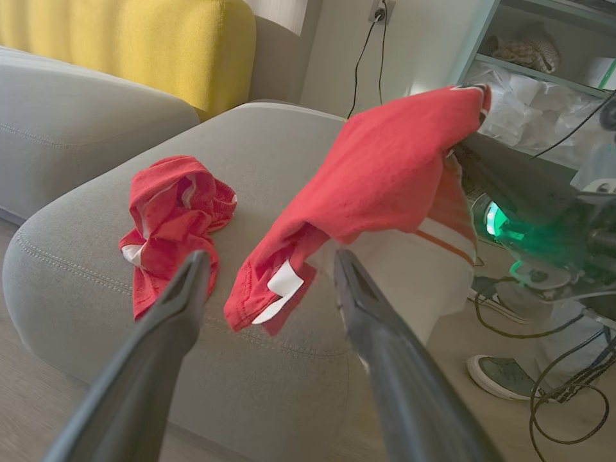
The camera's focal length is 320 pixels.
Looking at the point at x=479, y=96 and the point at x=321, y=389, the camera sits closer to the point at x=479, y=96.
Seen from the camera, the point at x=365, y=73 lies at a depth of 1373 mm.
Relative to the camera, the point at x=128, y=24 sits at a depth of 962 mm.
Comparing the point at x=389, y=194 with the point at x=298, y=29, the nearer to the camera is the point at x=389, y=194.
